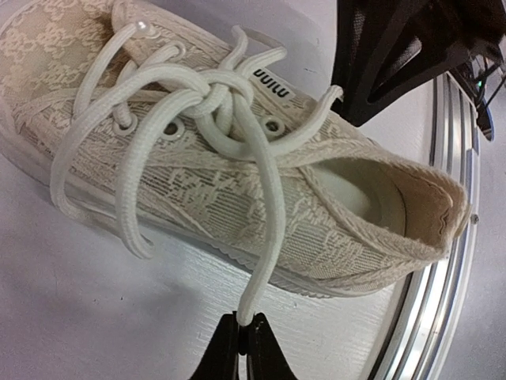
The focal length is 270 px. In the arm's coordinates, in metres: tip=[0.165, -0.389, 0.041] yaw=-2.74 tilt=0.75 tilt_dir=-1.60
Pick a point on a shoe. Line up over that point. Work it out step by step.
Shoe: pixel (247, 148)
Where the gripper would land: (247, 321)
Error right in the picture ≈ -0.011 m
Error up in the picture ≈ 0.057 m
Picture right, in the arm's axes = (cos(yaw), sin(yaw)) = (cos(-2.74), sin(-2.74)) = (-0.920, -0.391)
Picture up, in the arm's axes = (-sin(yaw), cos(yaw)) = (0.391, -0.920)
Move = error right × picture right + error up × picture up = -0.011 × (-0.920, -0.391) + 0.057 × (0.391, -0.920) = (0.032, -0.048) m
Goal = tip + move = (0.165, -0.389) + (0.032, -0.048) = (0.197, -0.437) m
Length of the move = √(0.032² + (-0.048)²) = 0.058 m
Lined up before moving (within 0.02 m)? 0.058 ≥ 0.02, so no
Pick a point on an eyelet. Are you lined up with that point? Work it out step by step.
Eyelet: pixel (175, 130)
Where the gripper would land: (247, 321)
Error right in the picture ≈ -0.031 m
Error up in the picture ≈ 0.063 m
Picture right, in the arm's axes = (cos(yaw), sin(yaw)) = (cos(-2.74), sin(-2.74)) = (-0.920, -0.391)
Picture up, in the arm's axes = (-sin(yaw), cos(yaw)) = (0.391, -0.920)
Move = error right × picture right + error up × picture up = -0.031 × (-0.920, -0.391) + 0.063 × (0.391, -0.920) = (0.053, -0.046) m
Goal = tip + move = (0.165, -0.389) + (0.053, -0.046) = (0.218, -0.435) m
Length of the move = √(0.053² + (-0.046)²) = 0.070 m
Lined up (within 0.02 m)? 0.070 ≥ 0.02, so no
